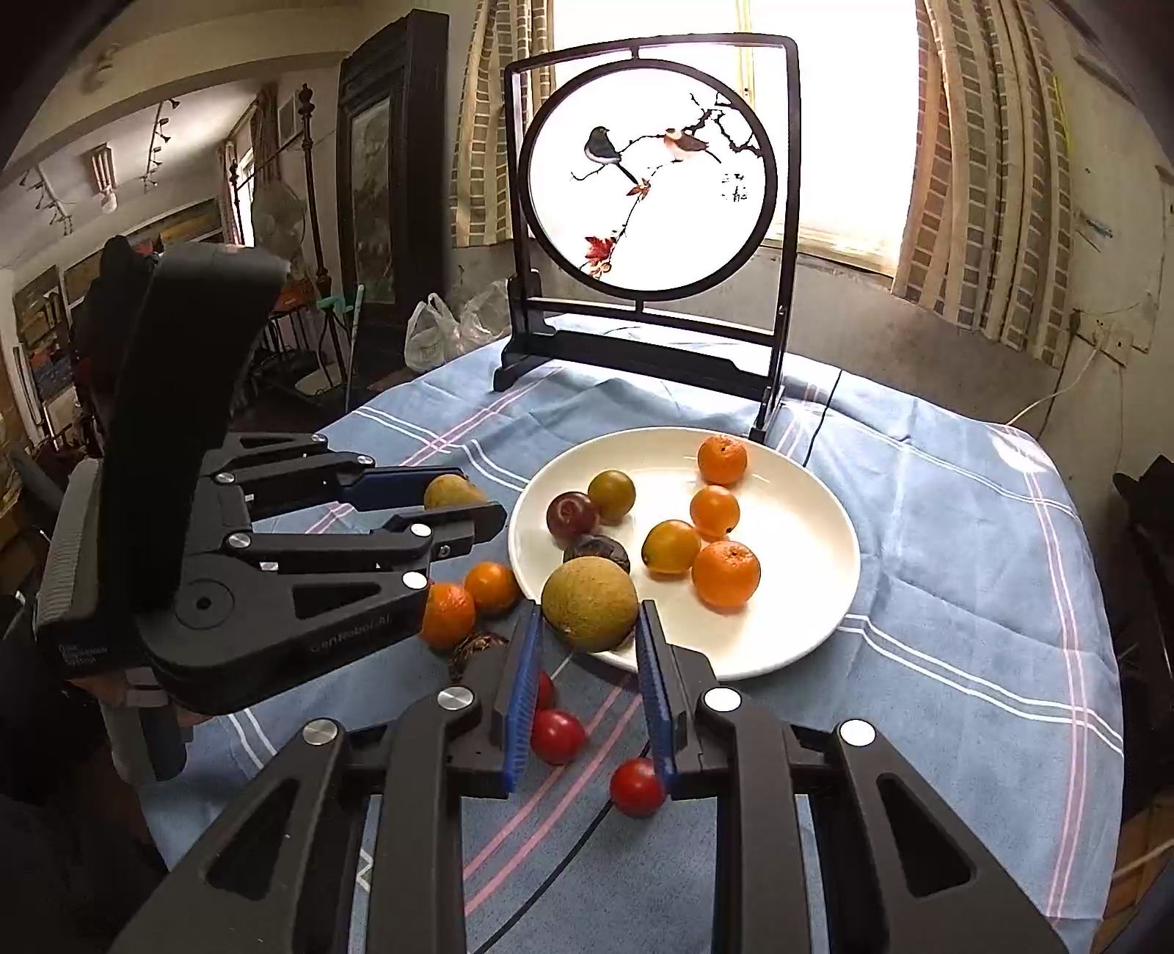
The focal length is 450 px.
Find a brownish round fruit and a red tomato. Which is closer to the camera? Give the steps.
Brownish round fruit: at (670, 548), depth ≈ 29.4 cm
Red tomato: at (637, 793), depth ≈ 17.9 cm
Depths: 17.9 < 29.4
Closer: red tomato
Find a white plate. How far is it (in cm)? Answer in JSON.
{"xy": [797, 528], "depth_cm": 33.6}
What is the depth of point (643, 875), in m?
0.160
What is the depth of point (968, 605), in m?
0.265
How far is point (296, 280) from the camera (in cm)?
190.6
